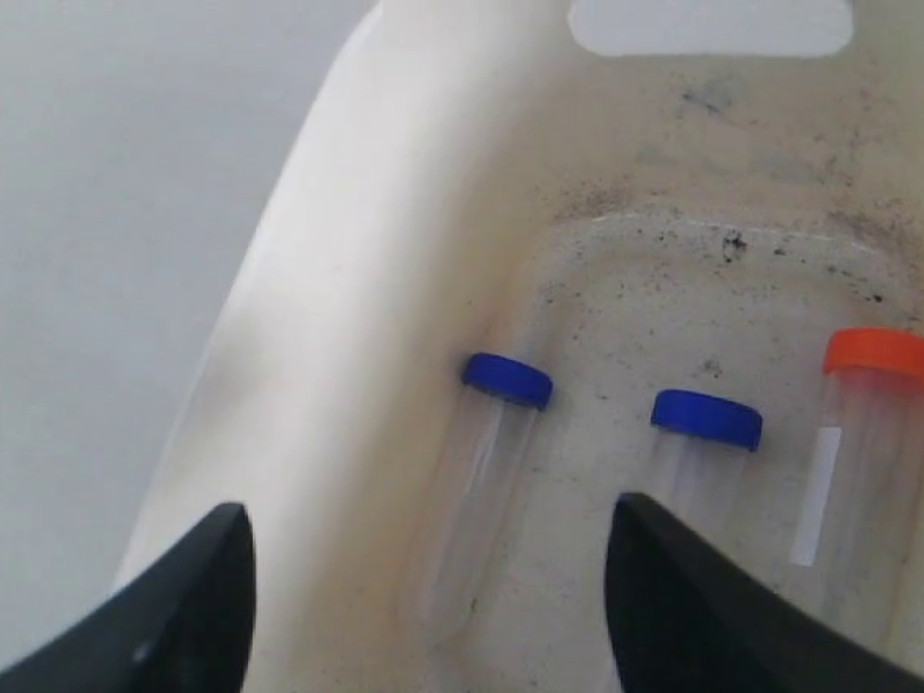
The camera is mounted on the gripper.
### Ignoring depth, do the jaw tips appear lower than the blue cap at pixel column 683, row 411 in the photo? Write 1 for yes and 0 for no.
1

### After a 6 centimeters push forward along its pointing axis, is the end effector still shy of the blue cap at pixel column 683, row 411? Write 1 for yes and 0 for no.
1

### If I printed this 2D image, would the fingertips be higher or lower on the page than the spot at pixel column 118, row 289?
lower

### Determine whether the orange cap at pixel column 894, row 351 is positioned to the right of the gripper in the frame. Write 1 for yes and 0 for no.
1

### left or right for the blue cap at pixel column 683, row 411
right

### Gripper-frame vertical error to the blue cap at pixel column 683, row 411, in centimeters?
3.7 down

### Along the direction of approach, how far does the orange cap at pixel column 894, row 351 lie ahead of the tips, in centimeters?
11.6

